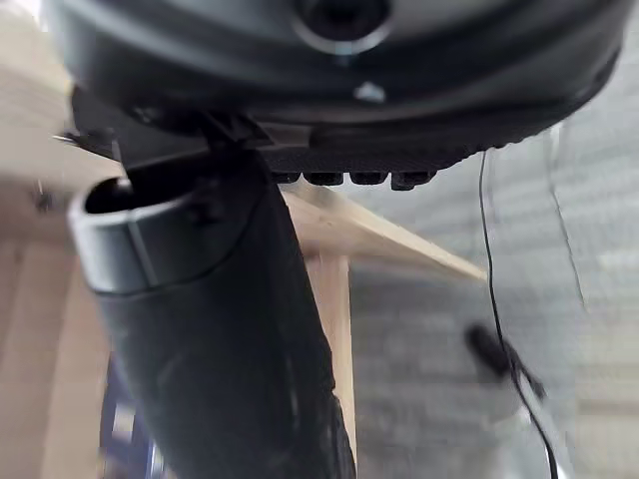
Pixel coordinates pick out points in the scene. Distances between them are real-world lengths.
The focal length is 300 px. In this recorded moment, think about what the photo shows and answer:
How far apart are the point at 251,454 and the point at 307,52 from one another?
0.237 ft

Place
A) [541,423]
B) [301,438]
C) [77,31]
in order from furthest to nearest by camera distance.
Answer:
[541,423], [301,438], [77,31]

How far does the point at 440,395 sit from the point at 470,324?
191 millimetres

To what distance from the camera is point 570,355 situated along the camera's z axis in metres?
0.609

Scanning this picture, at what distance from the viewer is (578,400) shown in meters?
0.586

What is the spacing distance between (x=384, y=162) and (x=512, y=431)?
79.7 centimetres

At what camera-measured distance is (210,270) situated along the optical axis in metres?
0.050

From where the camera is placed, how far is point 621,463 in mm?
529

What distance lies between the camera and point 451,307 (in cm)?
77.1

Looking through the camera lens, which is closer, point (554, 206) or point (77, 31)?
point (77, 31)

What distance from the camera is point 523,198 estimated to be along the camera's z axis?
72.5 cm

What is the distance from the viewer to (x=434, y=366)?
2.522 feet

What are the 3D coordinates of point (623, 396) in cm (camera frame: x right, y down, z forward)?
(55.3, 28.4, 55.0)

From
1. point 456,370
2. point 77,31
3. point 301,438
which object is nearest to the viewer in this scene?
point 77,31

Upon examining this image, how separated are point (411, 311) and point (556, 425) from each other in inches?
14.54

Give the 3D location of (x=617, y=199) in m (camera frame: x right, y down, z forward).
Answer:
(0.603, -0.093, 0.620)

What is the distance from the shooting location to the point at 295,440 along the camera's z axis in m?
0.066

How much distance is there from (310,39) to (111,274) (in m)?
0.045

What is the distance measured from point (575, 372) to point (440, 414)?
30.4 cm

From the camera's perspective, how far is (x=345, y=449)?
93 millimetres

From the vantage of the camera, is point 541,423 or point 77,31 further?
point 541,423

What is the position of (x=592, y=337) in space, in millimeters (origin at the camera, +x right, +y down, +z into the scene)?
(528, 186, 596)

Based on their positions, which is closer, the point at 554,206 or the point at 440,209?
the point at 554,206
